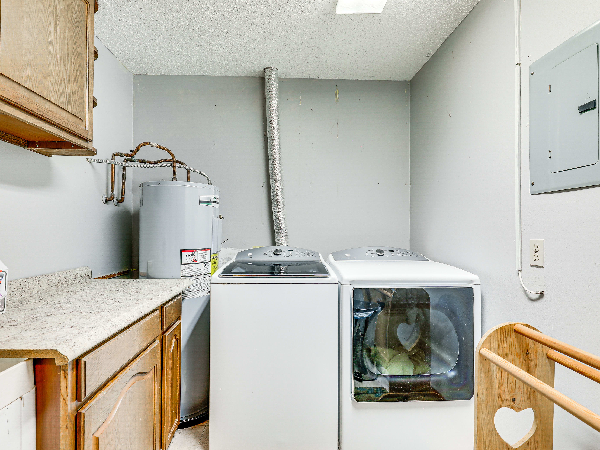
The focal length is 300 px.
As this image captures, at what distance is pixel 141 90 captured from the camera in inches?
84.9

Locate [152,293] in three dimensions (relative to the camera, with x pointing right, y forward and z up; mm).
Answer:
(-635, 1251, -296)

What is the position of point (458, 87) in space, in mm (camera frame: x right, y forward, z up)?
(903, 1727, 786)

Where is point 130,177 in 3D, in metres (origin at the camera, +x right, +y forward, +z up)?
(-1.24, 2.11, 0.34)

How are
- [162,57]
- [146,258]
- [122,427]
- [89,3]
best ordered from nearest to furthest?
[122,427]
[89,3]
[146,258]
[162,57]

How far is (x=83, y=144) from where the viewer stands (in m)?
1.20

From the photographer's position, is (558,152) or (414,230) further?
(414,230)

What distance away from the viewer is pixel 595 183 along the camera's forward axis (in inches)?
37.6

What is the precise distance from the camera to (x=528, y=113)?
1.22m

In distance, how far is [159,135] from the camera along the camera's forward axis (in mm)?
2166

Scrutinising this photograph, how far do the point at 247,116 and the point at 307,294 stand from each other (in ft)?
4.78

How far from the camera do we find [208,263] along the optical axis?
1.74 metres

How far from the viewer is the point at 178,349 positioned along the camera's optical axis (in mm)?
1519

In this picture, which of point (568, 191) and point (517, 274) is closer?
point (568, 191)

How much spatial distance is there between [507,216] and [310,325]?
102cm

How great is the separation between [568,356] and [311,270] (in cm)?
102

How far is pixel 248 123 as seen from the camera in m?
2.22

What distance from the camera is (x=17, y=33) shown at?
0.85 metres

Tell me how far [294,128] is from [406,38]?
91 centimetres

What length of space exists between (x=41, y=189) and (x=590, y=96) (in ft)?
6.91

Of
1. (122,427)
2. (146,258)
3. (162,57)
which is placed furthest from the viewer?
(162,57)

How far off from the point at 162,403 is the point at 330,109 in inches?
84.0

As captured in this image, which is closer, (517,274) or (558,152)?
(558,152)
